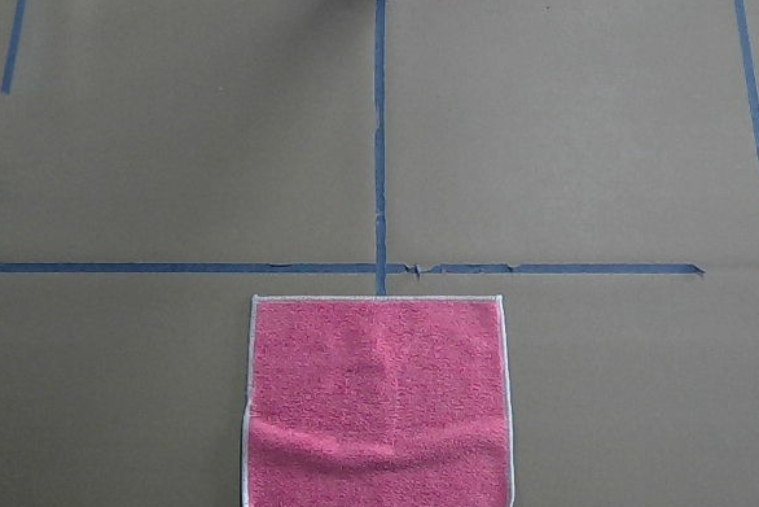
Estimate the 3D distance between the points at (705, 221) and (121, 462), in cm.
62.0
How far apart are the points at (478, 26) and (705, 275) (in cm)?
37.4
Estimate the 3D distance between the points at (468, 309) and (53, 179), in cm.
44.6
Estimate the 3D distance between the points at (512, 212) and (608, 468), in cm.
28.1
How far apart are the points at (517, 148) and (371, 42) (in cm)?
20.5
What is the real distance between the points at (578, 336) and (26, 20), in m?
0.689
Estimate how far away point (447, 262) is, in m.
0.902
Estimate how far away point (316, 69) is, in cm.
98.0
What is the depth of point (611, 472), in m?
0.825
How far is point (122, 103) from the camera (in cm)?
96.9
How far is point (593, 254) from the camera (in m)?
0.904
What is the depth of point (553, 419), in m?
0.842
